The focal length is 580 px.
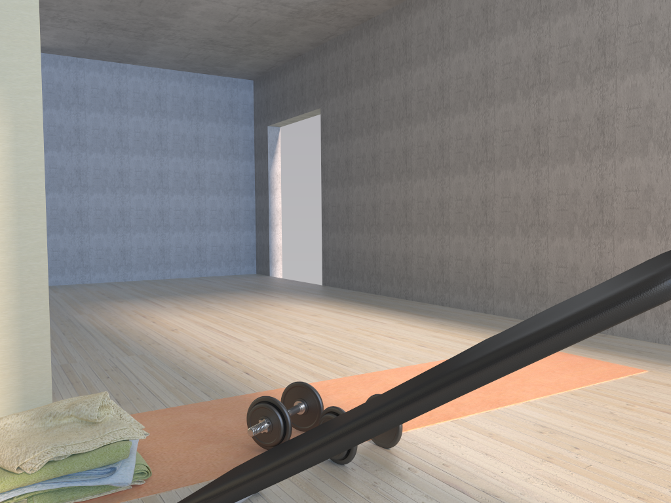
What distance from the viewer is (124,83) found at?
7364 millimetres

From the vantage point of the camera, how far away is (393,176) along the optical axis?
5586 mm

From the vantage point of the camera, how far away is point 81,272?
718 cm

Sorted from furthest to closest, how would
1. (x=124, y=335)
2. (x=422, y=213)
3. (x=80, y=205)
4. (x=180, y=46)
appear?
(x=80, y=205), (x=180, y=46), (x=422, y=213), (x=124, y=335)

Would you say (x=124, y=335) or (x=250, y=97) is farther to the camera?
(x=250, y=97)

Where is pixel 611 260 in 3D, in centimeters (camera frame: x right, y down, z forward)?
(175, 6, 370)

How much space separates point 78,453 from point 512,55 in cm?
395

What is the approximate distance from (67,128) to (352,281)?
156 inches

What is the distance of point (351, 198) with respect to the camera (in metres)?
6.22

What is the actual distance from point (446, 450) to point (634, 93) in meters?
2.72

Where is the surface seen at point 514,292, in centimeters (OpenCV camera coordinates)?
(134, 31, 437)

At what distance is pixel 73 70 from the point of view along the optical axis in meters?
7.05

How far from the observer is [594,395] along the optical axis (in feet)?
8.00

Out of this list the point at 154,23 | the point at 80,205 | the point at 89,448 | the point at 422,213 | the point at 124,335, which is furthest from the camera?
the point at 80,205

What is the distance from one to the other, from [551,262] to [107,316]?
3430 mm

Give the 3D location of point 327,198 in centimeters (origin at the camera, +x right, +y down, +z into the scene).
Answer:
(-9, -60, 665)

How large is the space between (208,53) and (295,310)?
12.2 feet

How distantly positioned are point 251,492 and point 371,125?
510cm

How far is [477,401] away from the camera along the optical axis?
2375 millimetres

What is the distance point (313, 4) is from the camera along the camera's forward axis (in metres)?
5.42

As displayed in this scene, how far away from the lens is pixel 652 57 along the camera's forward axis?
343cm

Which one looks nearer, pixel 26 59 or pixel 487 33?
pixel 26 59

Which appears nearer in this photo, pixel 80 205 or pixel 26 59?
pixel 26 59
